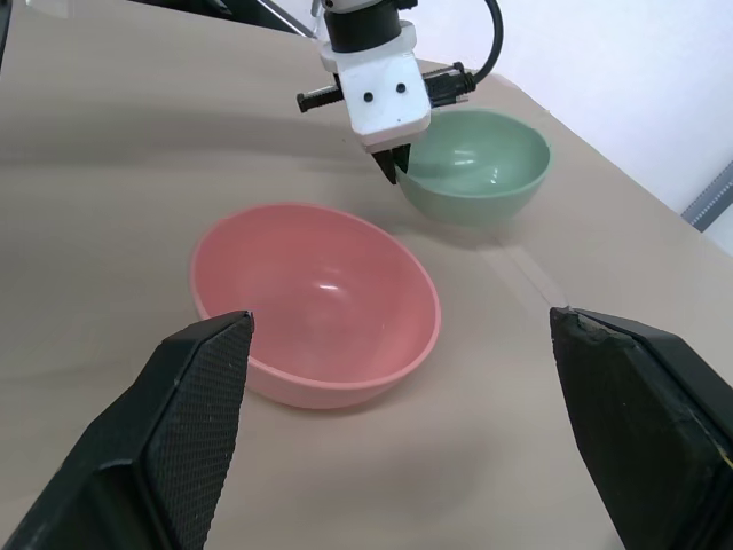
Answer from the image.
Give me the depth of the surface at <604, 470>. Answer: roughly 3.0 inches
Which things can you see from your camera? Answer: I can see a pink bowl, a green bowl, another robot arm with a black cable, and my own black gripper fingers over a beige surface.
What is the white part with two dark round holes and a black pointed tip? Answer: The end of another robot arm
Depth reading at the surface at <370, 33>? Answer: roughly 10.7 inches
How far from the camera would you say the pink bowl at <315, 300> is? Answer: roughly 11.7 inches
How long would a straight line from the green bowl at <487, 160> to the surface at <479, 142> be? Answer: roughly 0.8 inches
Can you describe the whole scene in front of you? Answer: Two empty bowls, one pink and one green, sit on a beige surface. My black gripper fingers frame the view from below, and another robot arm with a white and black end reaches in from the top, its tip at the rim of the green bowl. Behind the surface is a plain pale area.
